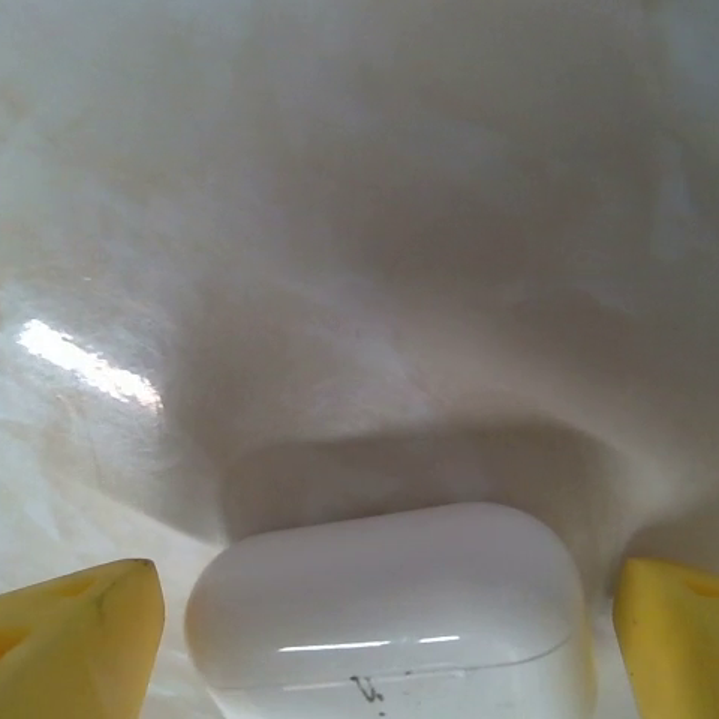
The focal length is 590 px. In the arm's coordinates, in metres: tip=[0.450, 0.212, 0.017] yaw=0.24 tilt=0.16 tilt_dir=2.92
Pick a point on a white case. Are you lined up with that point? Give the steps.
White case: pixel (393, 614)
Spot straight below the gripper: (389, 588)
Offset right in the image ≈ 0.003 m
Offset up in the image ≈ 0.009 m (as if seen from straight overhead; perspective puts the point's pixel below the landing spot)
Image right, in the arm's axes = (cos(yaw), sin(yaw)) = (cos(0.24), sin(0.24)) = (0.971, 0.238)
Image up, in the arm's axes = (-sin(yaw), cos(yaw)) = (-0.238, 0.971)
Move = offset right * image right + offset up * image up = 0.003 * (0.971, 0.238) + 0.009 * (-0.238, 0.971) = (0.001, 0.009) m
New position = tip + move = (0.450, 0.212) + (0.001, 0.009) = (0.451, 0.221) m
Length of the move = sqrt(0.001^2 + 0.009^2) = 0.009 m
Lined up (within 0.02 m)? 0.009 < 0.02, so yes
